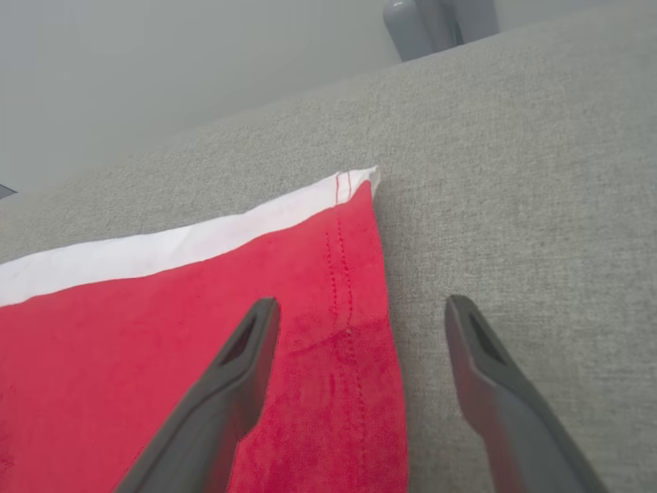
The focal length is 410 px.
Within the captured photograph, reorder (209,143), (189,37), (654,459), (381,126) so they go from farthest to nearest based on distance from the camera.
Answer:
(189,37), (209,143), (381,126), (654,459)

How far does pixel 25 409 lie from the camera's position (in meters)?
0.168

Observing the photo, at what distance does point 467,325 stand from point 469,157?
0.081m

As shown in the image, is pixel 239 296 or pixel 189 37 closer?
pixel 239 296

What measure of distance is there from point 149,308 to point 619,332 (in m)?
0.164

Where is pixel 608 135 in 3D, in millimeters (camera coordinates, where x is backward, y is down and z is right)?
(-126, -35, 88)

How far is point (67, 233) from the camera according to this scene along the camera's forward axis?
0.291 metres

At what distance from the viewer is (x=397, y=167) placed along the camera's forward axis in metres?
0.165

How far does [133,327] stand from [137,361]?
16 mm

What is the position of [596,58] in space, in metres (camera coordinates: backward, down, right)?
(-0.145, -0.068, 0.097)

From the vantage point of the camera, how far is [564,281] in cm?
11.0

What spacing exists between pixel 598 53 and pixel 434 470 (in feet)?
0.504

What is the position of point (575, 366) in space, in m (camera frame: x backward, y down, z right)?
(-0.098, 0.030, 0.062)

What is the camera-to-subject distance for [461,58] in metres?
0.188

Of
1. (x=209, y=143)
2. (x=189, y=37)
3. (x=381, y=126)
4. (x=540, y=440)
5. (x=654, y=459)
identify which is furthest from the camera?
(x=189, y=37)

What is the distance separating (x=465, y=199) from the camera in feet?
0.461

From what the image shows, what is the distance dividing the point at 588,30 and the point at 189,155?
0.720ft

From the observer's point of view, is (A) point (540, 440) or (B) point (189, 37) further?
(B) point (189, 37)

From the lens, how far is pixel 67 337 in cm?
18.2

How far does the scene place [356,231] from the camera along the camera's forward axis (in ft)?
0.485

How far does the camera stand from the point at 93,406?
156 mm

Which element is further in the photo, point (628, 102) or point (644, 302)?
point (628, 102)

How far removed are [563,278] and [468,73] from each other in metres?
0.107
